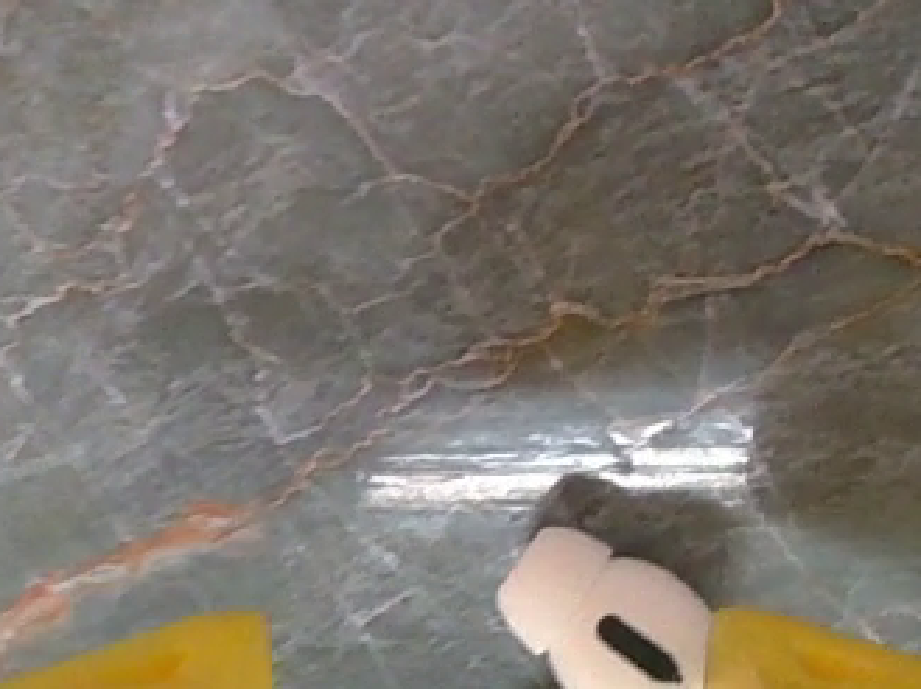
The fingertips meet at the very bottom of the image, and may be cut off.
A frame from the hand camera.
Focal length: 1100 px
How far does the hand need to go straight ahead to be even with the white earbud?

approximately 0.9 cm

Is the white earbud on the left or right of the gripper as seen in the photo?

right

